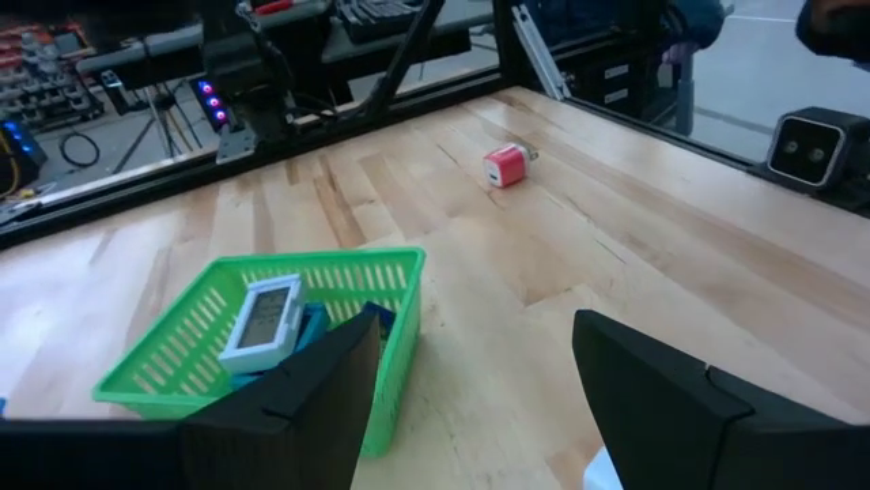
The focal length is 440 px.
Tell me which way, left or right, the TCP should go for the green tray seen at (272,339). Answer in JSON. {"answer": "left"}
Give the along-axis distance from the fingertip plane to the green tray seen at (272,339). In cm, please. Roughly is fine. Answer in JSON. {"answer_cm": 11}
